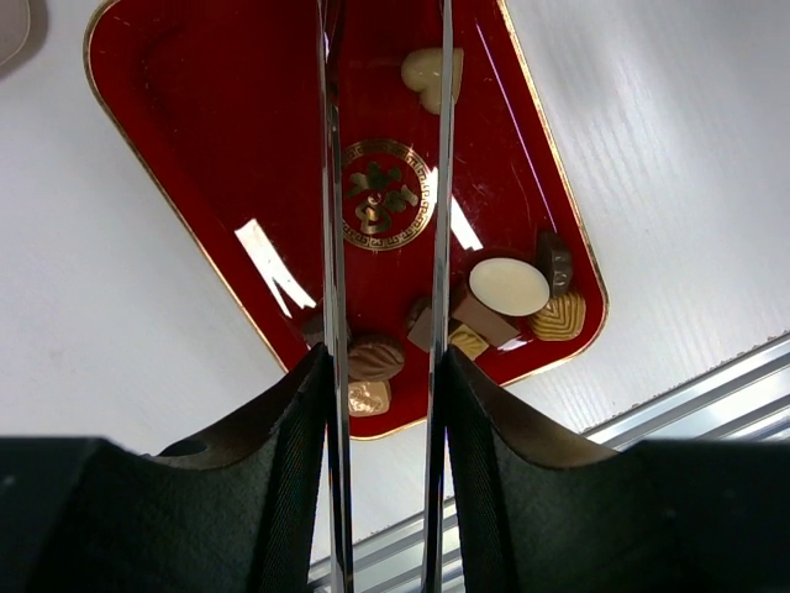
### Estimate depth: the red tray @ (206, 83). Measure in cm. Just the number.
21.6

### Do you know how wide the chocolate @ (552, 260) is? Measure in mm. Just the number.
17

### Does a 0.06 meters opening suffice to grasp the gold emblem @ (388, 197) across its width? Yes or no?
Yes

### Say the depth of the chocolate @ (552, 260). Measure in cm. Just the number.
23.5

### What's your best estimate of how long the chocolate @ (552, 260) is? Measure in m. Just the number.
0.032

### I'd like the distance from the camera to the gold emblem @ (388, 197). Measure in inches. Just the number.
9.4

